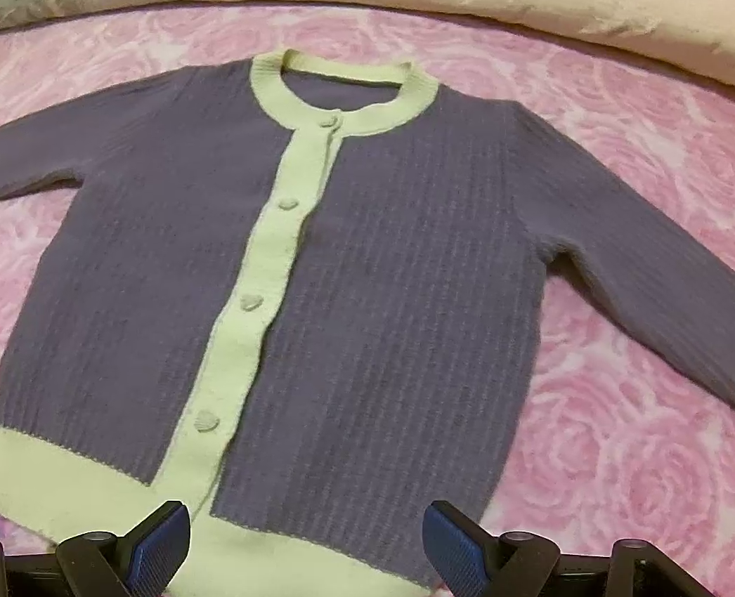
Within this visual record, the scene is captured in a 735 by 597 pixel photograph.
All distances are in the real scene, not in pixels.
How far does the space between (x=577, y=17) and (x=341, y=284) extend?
0.469 meters

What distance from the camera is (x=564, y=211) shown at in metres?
0.441

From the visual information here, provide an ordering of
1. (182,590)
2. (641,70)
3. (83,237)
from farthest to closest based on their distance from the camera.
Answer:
(641,70)
(83,237)
(182,590)

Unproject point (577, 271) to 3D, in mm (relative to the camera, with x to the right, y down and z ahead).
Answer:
(184, -28, 433)

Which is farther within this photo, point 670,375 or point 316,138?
point 316,138

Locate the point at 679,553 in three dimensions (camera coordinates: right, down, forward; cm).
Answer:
(25.7, 18.6, 32.5)

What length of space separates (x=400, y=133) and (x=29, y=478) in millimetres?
469

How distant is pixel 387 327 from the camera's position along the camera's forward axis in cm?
40.4

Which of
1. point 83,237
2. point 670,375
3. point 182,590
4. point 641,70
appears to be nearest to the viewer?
point 182,590

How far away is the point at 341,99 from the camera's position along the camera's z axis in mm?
535

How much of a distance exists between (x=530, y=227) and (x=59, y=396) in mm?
431

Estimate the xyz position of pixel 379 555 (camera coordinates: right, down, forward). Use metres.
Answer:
(0.012, 0.177, 0.333)

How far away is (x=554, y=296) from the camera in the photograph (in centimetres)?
42.3

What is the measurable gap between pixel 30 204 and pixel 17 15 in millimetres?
498

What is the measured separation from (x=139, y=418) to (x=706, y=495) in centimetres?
47.3

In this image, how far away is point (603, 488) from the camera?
35.1 centimetres

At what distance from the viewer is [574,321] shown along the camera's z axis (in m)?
0.413

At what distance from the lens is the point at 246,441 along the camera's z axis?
37.0cm

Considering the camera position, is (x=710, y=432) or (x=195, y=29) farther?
(x=195, y=29)

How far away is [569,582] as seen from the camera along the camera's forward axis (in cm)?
7.8

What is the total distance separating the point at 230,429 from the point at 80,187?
32.3 centimetres

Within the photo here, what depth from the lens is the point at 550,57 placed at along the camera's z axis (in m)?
0.566

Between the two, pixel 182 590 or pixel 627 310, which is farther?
pixel 627 310
